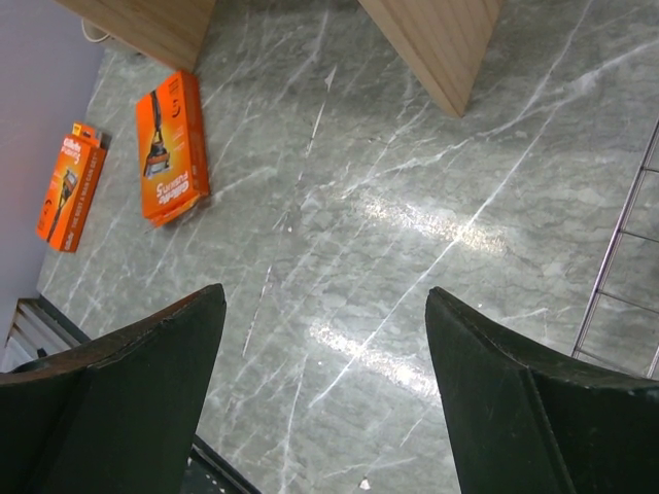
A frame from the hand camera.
Between the spot at pixel column 98, row 320 and the spot at pixel column 602, row 175, what's closest to the camera?
A) the spot at pixel column 602, row 175
B) the spot at pixel column 98, row 320
Answer:
A
Tell me how far into the scene the spot at pixel column 594, row 186 sits, measured from the camera.
A) 28.3 cm
B) 15.5 cm
Answer:
A
Is it the spot at pixel column 223, row 205 or the spot at pixel column 27, row 273 that's closer to the camera?
A) the spot at pixel column 223, row 205
B) the spot at pixel column 27, row 273
Answer:
A
What distance is the spot at pixel column 136, row 396 from the camera at?
A) 2.6 cm
B) 8.5 cm
C) 4.7 cm
D) 1.4 cm
Answer:
B
